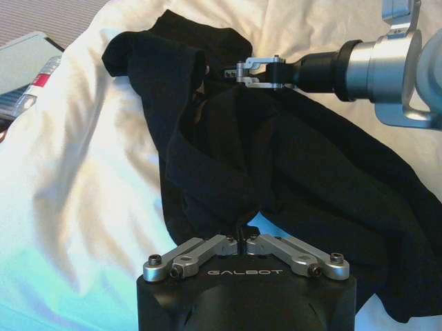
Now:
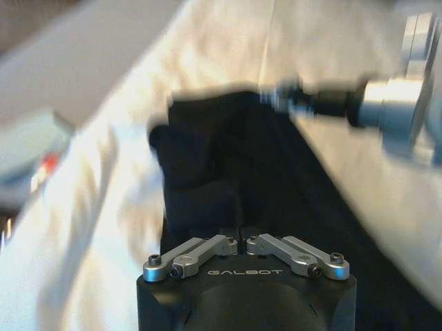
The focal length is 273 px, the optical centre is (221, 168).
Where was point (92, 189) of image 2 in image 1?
[86, 95]
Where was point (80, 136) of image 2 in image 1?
[71, 42]
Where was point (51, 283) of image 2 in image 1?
[47, 184]
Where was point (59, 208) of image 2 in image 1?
[52, 112]
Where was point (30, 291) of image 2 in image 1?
[25, 189]
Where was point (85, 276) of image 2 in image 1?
[83, 181]
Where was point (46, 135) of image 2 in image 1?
[37, 54]
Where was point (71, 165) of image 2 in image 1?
[63, 71]
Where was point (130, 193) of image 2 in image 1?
[128, 101]
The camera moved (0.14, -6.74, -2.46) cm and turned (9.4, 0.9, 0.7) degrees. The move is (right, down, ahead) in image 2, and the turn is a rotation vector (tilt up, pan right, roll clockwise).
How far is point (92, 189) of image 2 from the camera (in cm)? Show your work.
In image 1: (86, 95)
Lens distortion: small
Without the rotation = (86, 95) rotated by (-9.4, -0.9, -0.7) degrees = (84, 143)
Disparity in y = 143 - 189 = -46 px
Pixels from centre = 143 - 168 = -25 px
Depth = (focal length * move down - pixels from centre * move ahead) / disparity = (273 * (-6.74) - (-25) * (-2.46)) / (-46) = (-1840.02 - 61.5) / (-46) = -1901.52 / (-46) = 41.3 cm
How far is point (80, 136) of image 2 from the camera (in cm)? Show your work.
In image 1: (71, 42)
Lens distortion: small
Without the rotation = (71, 42) rotated by (-9.4, -0.9, -0.7) degrees = (73, 94)
Disparity in y = 94 - 136 = -42 px
Pixels from centre = 94 - 168 = -74 px
Depth = (focal length * move down - pixels from centre * move ahead) / disparity = (273 * (-6.74) - (-74) * (-2.46)) / (-42) = (-1840.02 - 182.04) / (-42) = -2022.06 / (-42) = 48.1 cm
